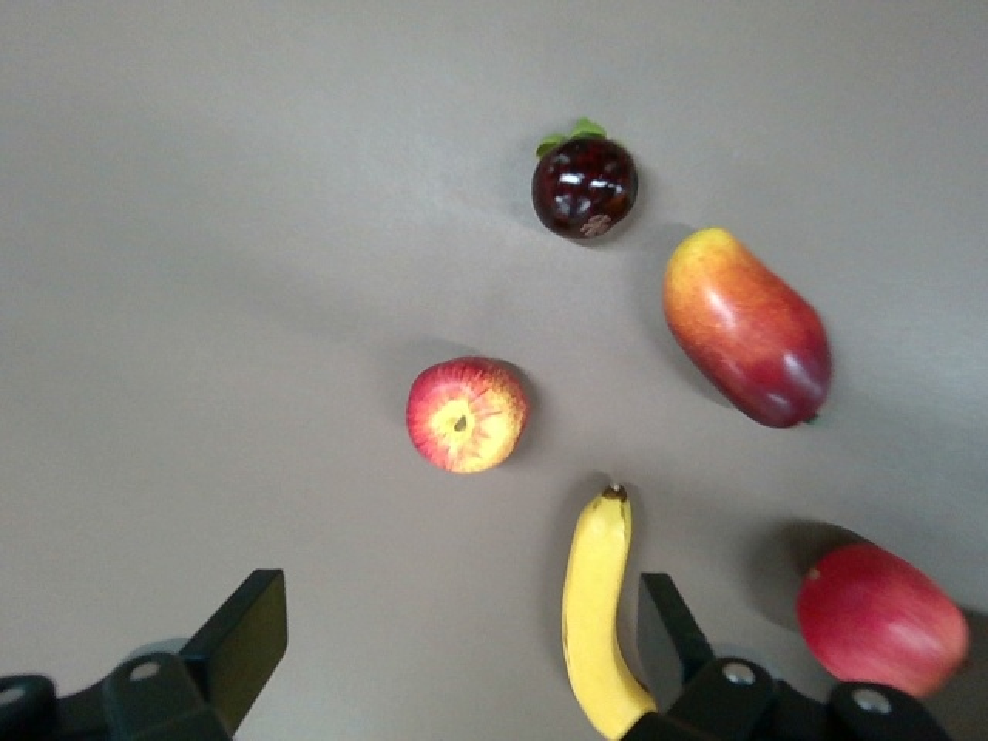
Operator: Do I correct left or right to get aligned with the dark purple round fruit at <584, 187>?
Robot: right
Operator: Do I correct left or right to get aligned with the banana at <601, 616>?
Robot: right
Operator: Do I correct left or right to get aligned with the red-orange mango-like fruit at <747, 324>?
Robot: right
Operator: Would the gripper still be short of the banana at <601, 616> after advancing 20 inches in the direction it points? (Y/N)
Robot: N
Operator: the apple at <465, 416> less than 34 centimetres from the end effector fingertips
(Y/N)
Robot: Y
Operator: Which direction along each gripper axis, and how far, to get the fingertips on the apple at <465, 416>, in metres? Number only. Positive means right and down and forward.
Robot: -0.010, -0.023, 0.191
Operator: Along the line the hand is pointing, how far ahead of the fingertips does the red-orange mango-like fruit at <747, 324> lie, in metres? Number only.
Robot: 0.159
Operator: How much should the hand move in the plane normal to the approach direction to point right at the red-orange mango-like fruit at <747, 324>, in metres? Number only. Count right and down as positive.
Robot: 0.142, -0.076
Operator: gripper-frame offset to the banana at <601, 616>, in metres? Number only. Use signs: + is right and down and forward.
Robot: 0.076, 0.110, 0.210
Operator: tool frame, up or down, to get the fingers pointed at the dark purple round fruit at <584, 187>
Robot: up
